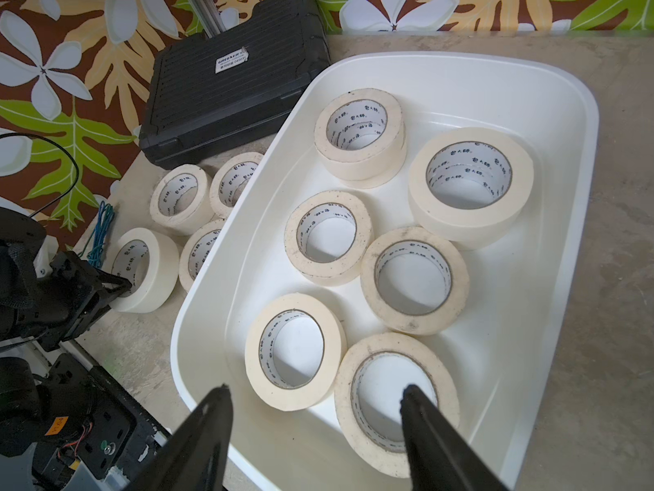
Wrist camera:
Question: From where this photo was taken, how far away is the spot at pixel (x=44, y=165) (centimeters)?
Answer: ~49.3 cm

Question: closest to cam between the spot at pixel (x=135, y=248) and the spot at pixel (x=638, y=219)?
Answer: The spot at pixel (x=638, y=219)

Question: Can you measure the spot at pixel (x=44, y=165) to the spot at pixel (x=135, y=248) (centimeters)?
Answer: ~27.2 cm

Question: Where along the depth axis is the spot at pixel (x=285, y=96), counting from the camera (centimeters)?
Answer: ~43.3 cm

